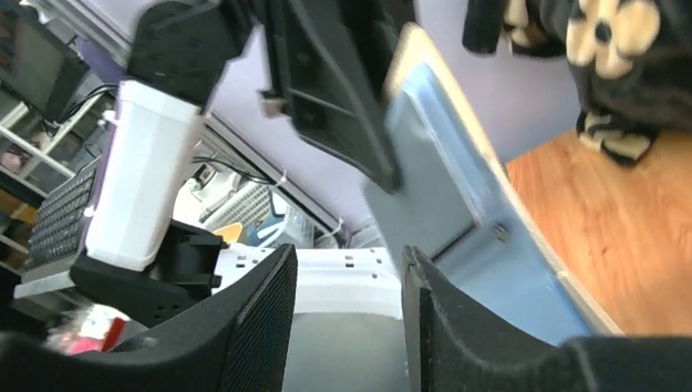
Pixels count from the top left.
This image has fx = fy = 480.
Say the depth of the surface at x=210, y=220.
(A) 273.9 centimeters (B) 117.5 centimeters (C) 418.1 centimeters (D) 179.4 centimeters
B

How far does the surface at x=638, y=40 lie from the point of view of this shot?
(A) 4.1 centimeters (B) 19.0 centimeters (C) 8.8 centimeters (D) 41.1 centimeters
D

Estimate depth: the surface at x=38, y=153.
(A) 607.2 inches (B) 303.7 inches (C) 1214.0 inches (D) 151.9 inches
D

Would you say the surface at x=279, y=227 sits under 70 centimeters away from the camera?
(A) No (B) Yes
A

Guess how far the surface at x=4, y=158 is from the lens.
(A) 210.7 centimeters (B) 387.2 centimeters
B

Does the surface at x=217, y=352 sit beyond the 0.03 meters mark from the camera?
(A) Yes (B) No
A

